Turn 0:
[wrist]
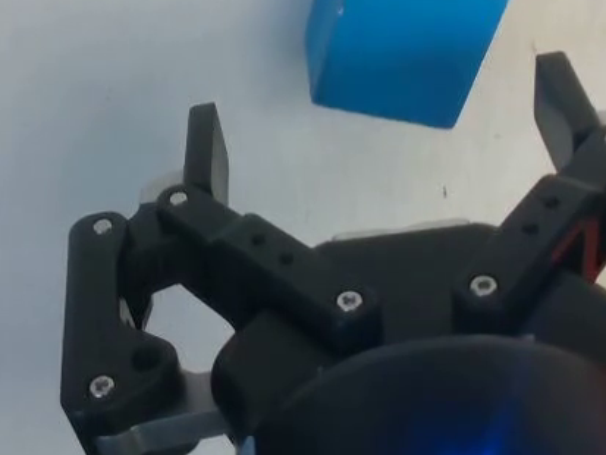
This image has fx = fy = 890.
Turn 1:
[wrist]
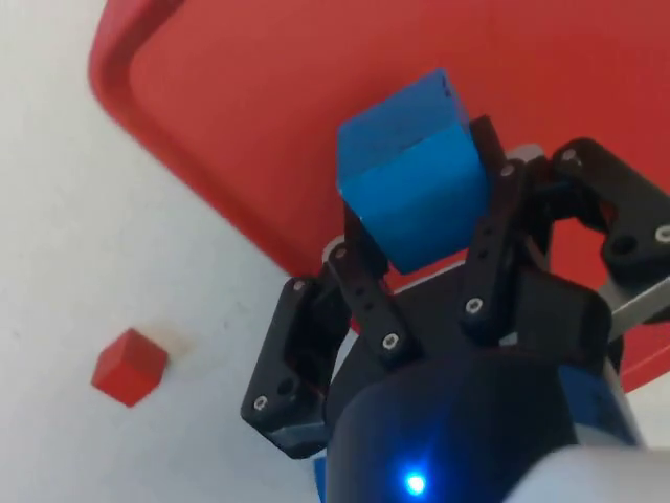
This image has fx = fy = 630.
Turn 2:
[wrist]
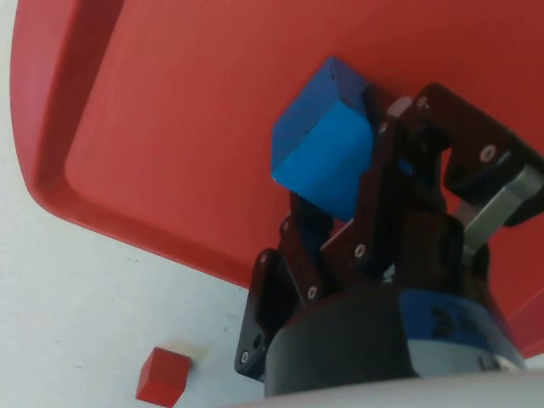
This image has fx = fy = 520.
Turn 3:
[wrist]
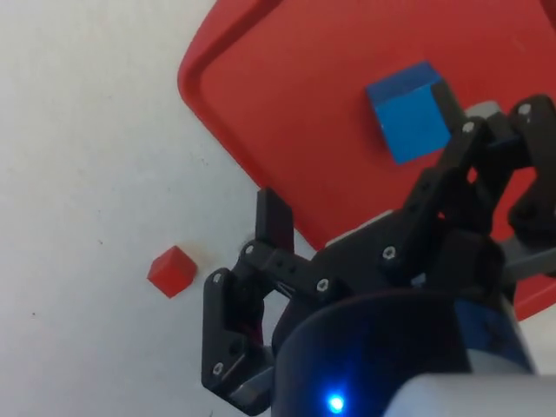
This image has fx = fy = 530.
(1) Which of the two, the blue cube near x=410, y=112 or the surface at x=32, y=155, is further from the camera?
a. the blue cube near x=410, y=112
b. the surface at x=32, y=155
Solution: b
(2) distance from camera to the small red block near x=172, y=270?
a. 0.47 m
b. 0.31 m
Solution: a
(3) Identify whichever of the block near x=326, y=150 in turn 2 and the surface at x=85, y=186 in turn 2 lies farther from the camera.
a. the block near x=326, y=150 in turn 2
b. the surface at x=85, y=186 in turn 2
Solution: b
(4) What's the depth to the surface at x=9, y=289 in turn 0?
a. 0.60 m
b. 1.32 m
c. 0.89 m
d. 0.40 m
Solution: d
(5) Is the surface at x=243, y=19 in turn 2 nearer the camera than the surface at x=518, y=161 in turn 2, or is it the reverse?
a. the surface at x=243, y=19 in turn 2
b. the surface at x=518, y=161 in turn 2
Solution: b
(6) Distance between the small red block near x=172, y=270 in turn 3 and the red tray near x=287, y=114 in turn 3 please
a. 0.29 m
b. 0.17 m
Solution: b
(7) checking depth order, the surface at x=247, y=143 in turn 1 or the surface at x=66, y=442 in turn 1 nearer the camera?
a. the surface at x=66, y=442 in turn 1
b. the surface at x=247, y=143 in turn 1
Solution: b
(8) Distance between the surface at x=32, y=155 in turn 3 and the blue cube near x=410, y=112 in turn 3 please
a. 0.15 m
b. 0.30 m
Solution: b
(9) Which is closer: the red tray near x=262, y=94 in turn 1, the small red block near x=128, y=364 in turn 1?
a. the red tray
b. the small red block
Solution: a
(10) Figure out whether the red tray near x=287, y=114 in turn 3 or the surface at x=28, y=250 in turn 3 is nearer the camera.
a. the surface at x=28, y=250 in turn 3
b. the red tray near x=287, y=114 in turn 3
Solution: b
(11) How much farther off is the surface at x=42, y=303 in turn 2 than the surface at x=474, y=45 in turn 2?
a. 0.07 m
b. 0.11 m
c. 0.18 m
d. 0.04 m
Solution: b
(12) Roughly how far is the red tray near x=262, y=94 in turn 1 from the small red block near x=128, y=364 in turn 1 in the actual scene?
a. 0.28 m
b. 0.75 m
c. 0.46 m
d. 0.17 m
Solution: d
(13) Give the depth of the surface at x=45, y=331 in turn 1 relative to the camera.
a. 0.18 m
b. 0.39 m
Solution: b
